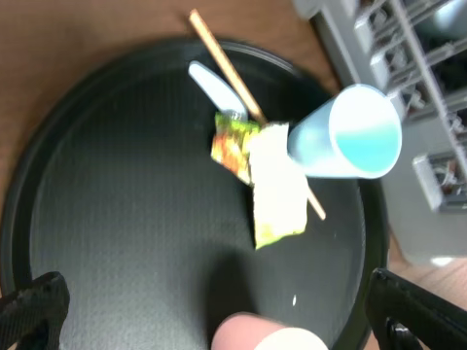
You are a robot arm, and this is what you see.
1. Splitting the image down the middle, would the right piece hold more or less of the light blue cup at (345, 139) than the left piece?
more
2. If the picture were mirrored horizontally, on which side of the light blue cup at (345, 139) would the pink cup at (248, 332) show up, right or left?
right
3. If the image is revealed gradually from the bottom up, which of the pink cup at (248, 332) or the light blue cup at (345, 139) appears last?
the light blue cup
